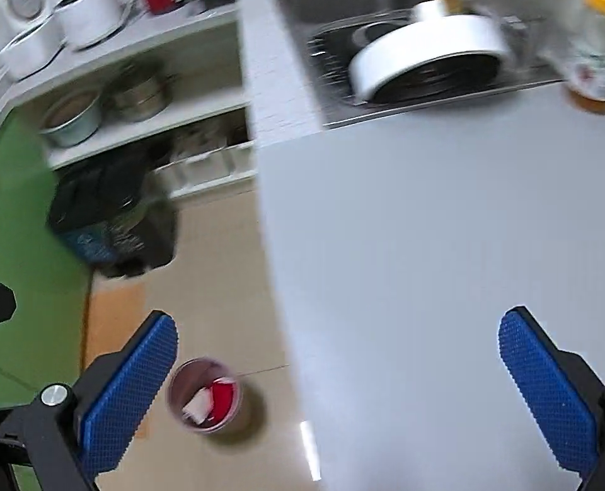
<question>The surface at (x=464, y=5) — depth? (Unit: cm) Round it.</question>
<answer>67 centimeters</answer>
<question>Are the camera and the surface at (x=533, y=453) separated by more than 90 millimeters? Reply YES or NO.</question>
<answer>YES</answer>
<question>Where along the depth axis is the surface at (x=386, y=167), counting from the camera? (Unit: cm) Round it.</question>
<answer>42 centimeters</answer>
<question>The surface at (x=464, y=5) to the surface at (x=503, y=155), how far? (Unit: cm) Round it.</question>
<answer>51 centimeters</answer>
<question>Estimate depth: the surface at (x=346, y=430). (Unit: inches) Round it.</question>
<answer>11 inches</answer>
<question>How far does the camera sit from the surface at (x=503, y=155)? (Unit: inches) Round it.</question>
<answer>16 inches</answer>
